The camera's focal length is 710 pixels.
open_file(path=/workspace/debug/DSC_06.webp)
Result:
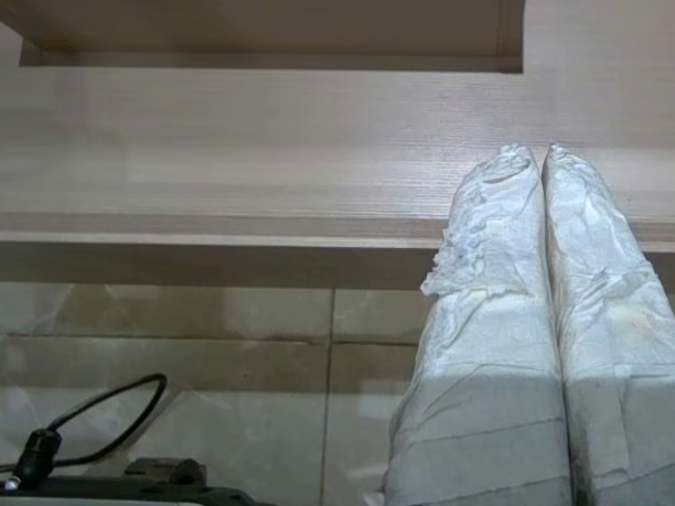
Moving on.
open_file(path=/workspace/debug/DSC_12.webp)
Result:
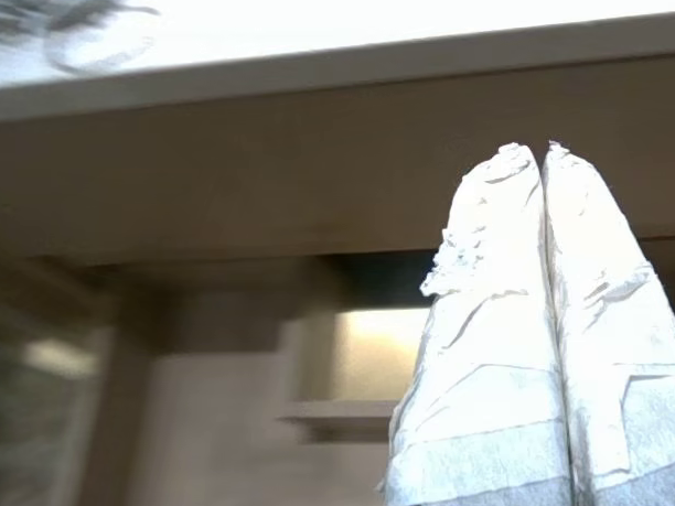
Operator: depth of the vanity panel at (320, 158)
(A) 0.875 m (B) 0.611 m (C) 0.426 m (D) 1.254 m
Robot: B
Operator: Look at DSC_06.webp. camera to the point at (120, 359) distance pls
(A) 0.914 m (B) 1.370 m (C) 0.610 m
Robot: A
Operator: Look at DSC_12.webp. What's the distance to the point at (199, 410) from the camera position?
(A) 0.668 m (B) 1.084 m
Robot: B
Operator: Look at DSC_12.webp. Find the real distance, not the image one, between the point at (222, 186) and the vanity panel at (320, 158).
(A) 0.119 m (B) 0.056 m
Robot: A
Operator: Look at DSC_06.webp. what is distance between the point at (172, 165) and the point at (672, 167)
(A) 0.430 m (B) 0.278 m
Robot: A
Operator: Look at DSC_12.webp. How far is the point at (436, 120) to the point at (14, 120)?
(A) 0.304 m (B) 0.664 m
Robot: A
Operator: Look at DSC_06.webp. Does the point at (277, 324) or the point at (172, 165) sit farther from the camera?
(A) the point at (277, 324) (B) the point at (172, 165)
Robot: A
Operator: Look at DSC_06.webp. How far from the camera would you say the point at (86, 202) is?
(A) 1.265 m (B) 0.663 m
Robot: B
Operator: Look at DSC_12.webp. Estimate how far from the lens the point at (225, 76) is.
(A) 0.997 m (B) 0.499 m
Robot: B
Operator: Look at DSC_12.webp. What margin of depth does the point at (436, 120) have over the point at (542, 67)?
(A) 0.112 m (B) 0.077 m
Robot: B
